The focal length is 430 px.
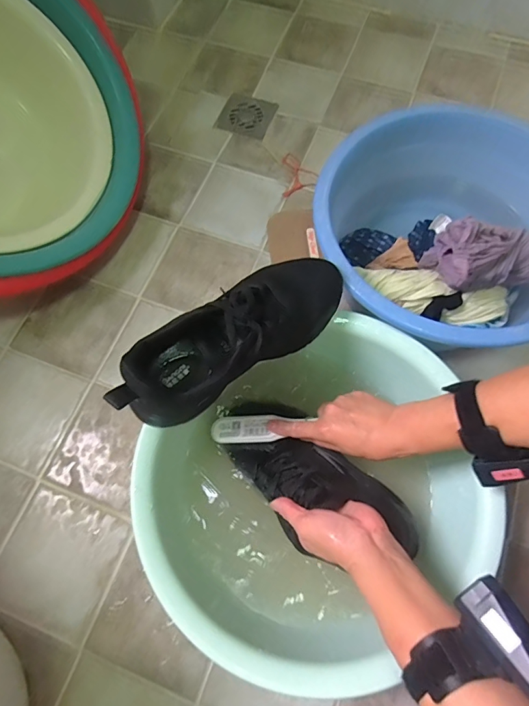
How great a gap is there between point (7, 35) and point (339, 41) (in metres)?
0.642

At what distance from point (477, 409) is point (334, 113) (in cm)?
69.9

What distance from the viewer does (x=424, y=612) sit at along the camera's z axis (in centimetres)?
34.4

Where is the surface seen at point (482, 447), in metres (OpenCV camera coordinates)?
(0.194, 0.084, 0.382)

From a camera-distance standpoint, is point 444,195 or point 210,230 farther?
point 210,230

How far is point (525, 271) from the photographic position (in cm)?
54.2

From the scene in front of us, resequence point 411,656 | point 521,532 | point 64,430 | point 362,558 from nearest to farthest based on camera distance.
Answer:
point 411,656, point 362,558, point 521,532, point 64,430

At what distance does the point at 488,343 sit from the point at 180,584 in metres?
0.417

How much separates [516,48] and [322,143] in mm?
490

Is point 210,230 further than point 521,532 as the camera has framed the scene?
Yes

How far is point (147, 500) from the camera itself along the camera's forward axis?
0.458m

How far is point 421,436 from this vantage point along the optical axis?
0.416 metres

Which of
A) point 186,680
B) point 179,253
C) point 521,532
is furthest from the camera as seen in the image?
point 179,253

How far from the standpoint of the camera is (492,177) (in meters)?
0.633

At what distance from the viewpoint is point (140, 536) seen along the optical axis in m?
0.442

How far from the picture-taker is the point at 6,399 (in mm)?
642

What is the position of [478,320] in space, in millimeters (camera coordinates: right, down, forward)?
(286, -44, 575)

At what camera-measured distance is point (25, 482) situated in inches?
23.46

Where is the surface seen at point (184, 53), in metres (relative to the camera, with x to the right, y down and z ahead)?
(-0.166, -0.625, 0.897)

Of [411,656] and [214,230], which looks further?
[214,230]

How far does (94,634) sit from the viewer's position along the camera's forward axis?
1.740 feet

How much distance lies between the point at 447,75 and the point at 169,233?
652 mm

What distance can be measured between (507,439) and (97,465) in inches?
19.98
